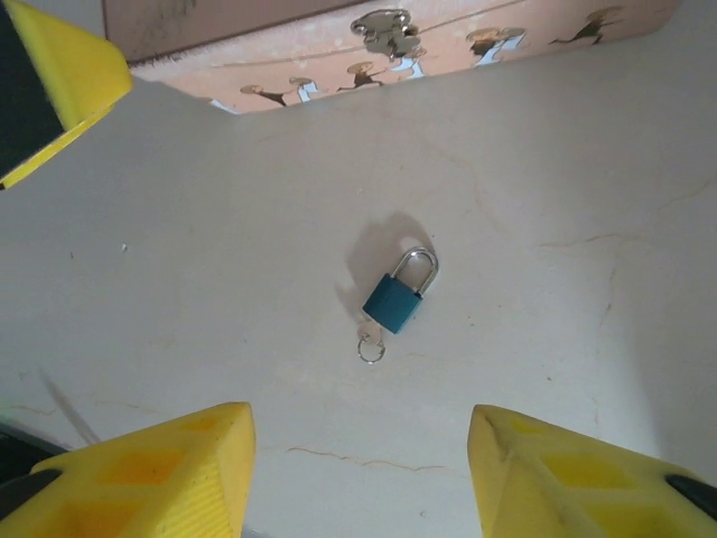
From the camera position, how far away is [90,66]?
140 mm

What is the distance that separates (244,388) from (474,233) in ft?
0.56

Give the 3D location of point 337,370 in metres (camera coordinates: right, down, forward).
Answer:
(-0.011, 0.060, 0.262)

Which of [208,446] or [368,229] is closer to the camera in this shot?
[208,446]

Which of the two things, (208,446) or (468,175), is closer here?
(208,446)

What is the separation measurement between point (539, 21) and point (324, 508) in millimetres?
283

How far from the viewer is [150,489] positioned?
60 mm

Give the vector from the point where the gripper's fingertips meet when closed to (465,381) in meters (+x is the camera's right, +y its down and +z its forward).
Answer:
(0.058, 0.028, 0.145)

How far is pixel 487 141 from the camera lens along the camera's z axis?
22.7cm

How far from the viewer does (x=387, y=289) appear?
241 mm

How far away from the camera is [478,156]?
0.750 feet

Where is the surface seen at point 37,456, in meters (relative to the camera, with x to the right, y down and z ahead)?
(-0.247, 0.145, 0.338)

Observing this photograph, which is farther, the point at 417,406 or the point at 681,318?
the point at 417,406

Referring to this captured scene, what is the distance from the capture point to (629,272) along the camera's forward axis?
0.693 ft

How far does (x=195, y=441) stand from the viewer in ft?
0.24

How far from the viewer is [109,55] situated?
148mm

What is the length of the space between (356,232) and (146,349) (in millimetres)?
174

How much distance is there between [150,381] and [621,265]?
0.982 ft

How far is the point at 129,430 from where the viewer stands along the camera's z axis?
31.6cm

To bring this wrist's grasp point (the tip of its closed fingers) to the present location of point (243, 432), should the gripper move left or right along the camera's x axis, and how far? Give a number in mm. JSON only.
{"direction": "left", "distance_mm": 23}

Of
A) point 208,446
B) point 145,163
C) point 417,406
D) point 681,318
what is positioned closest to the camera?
point 208,446

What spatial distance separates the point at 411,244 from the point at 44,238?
27.8cm

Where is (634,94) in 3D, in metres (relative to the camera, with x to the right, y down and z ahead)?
(0.131, -0.082, 0.205)

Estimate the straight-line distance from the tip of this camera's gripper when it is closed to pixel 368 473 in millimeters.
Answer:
189

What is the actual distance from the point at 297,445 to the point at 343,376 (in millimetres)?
57

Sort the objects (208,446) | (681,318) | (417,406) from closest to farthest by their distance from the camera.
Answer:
(208,446)
(681,318)
(417,406)

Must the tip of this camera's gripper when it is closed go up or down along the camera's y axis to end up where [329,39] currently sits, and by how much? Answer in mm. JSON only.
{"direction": "up", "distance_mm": 127}
